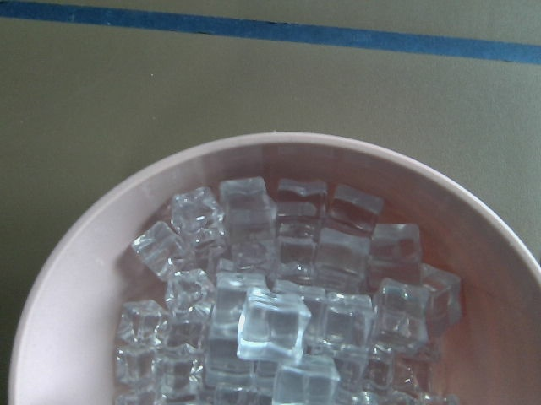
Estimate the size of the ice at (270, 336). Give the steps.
Actual size ~ 2.8 cm
Opposite edges: (266, 359), (279, 294)
Apparent size = sqrt((279 - 266)**2 + (359 - 294)**2) = 66 px
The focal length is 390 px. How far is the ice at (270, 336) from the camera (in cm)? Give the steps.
Distance from the camera = focal length * actual size / apparent size = 390 * 2.8 / 66 = 16.5 cm
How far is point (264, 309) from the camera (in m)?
0.166
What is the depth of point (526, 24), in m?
0.212
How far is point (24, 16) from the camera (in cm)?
23.1
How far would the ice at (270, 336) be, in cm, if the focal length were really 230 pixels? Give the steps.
Distance from the camera = focal length * actual size / apparent size = 230 * 2.8 / 66 = 9.8 cm
